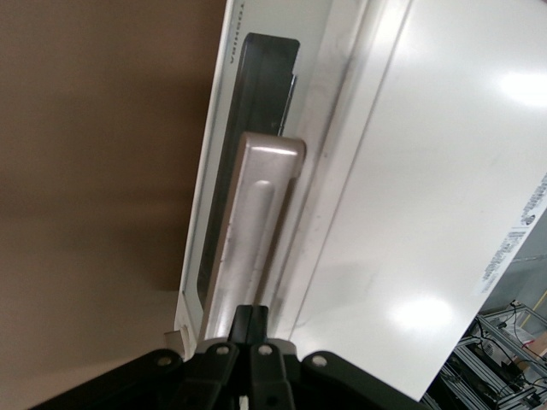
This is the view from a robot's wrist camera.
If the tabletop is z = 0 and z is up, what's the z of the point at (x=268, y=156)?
Its height is 0.189 m.
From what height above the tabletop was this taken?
It's 0.306 m up.
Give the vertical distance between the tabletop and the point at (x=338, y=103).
Its height is 0.200 m.
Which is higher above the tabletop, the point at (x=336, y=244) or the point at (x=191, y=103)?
It's the point at (x=336, y=244).
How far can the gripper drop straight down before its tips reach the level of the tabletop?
I'd estimate 0.208 m.
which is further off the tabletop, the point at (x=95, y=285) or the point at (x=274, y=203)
The point at (x=274, y=203) is higher.
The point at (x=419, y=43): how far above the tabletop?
Its height is 0.206 m.
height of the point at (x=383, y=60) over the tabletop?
It's 0.205 m up.
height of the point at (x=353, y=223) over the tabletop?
Its height is 0.207 m.
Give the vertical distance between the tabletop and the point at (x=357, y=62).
It's 0.203 m up.
